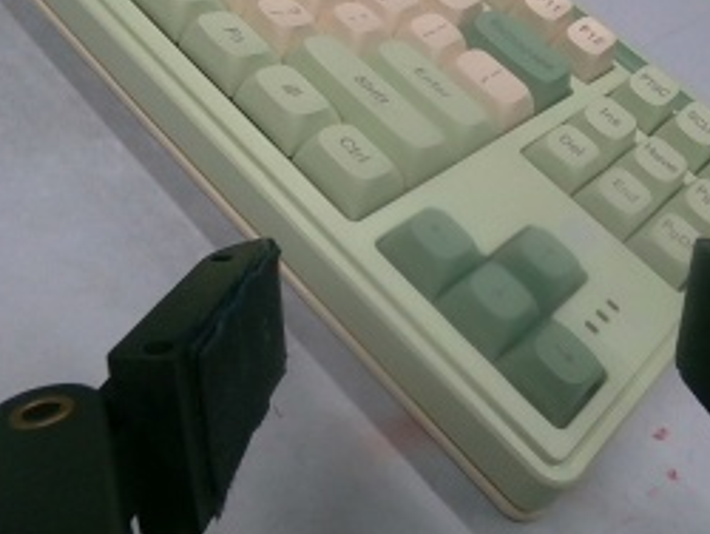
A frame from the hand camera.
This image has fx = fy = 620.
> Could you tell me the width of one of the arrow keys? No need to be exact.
16 mm
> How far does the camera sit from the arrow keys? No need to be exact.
132 mm
